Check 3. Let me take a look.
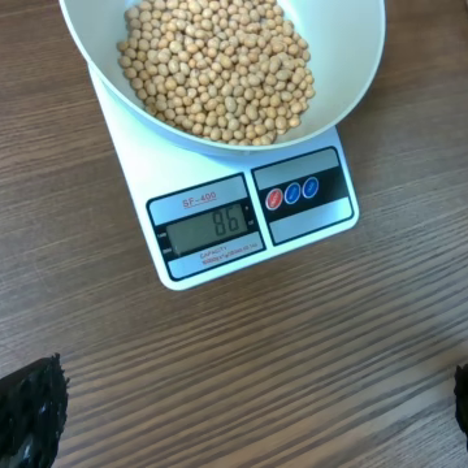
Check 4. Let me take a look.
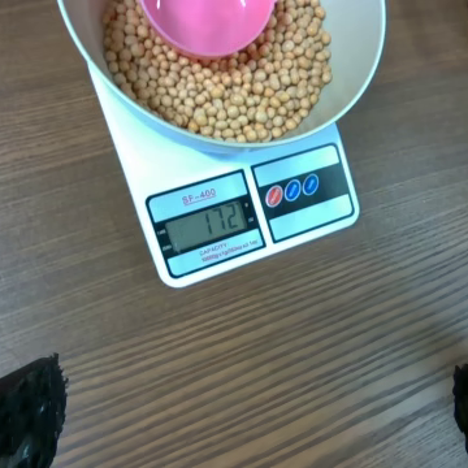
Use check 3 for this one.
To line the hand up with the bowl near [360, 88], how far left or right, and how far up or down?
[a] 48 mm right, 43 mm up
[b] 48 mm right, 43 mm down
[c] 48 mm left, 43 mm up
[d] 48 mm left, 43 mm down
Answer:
a
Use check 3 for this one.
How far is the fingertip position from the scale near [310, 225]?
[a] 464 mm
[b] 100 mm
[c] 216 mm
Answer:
c
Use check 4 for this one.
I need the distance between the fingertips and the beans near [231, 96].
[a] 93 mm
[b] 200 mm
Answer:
b
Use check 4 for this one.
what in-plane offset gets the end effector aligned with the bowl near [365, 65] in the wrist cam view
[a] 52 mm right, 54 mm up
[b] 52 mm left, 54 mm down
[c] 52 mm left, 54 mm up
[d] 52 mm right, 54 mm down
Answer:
a
